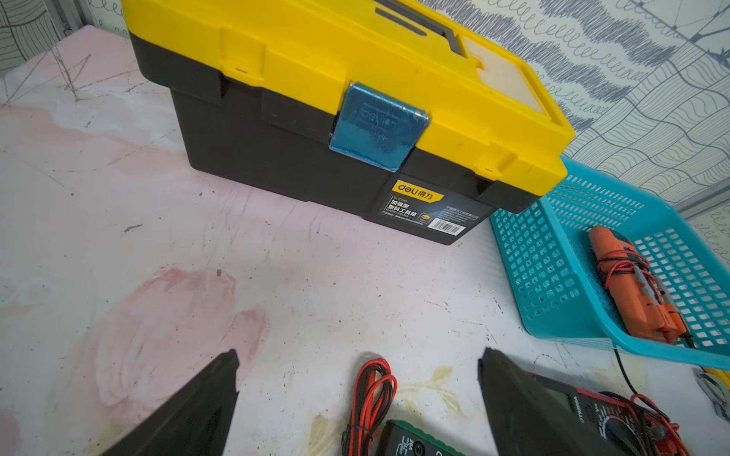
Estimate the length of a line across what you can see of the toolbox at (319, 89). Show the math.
Actual span ≈ 33.7 cm
Opposite edges: (130, 32), (561, 162)
Span in pixels = √((561 - 130)² + (162 - 32)²) = 450 px
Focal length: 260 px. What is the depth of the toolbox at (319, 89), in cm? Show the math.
Distance = focal length · actual span / span in pixels = 260 · 33.7 / 450 = 19.5 cm
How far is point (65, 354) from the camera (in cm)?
17.2
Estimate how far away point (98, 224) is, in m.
0.220
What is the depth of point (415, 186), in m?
0.262
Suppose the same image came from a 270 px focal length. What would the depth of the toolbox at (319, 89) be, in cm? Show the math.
Distance = focal length · actual span / span in pixels = 270 · 33.7 / 450 = 20.2 cm
